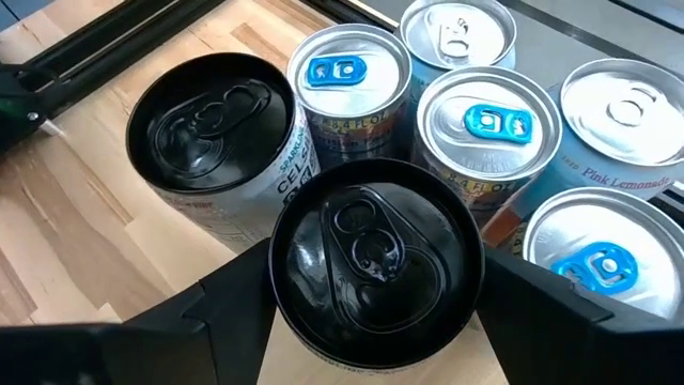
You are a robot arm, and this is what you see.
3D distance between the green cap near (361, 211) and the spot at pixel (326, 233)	Not in view
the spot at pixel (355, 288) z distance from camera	89 millimeters
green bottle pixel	Not found
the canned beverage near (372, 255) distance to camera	92 millimeters
